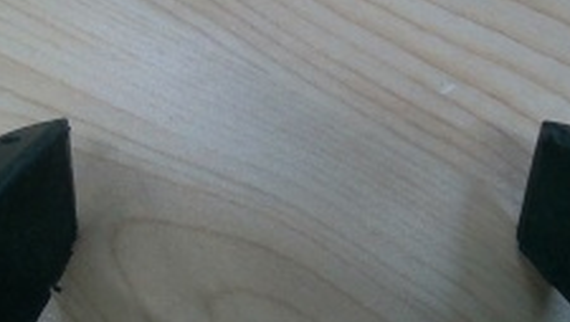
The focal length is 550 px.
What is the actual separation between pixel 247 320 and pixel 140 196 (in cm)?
3.0

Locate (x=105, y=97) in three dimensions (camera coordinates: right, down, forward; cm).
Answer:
(-3.8, -1.3, 11.2)

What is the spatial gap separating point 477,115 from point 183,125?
60mm

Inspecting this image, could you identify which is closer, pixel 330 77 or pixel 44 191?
pixel 44 191

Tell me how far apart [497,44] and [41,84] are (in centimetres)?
10.0

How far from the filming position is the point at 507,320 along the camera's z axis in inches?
3.93

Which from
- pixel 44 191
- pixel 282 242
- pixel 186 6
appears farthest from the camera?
pixel 186 6

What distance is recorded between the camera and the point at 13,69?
113 millimetres

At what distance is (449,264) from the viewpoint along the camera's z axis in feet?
0.339

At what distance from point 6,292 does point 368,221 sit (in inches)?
2.49

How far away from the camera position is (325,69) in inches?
4.66

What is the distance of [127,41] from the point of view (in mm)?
118

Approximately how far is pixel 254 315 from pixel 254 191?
0.90 inches

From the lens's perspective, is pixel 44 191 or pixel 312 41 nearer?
pixel 44 191

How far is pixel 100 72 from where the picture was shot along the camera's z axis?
0.375ft

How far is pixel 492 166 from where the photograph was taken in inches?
4.40

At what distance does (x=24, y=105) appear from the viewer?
11.0cm

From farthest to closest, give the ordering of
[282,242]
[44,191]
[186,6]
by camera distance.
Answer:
1. [186,6]
2. [282,242]
3. [44,191]

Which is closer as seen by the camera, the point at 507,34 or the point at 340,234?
the point at 340,234

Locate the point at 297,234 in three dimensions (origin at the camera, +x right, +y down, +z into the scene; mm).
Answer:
(2, 13, 103)

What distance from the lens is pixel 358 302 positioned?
0.325 feet

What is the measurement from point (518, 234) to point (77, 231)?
0.081 meters

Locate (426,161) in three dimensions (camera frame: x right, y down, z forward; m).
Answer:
(0.028, 0.000, 0.111)
